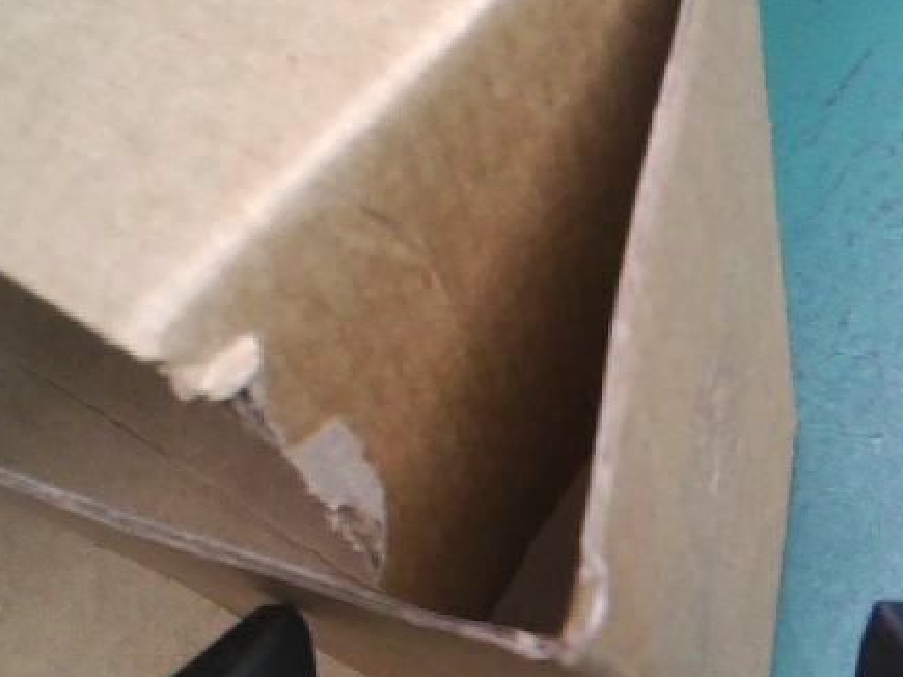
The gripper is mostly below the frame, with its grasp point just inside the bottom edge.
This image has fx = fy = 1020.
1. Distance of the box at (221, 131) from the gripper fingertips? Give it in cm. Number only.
7.4
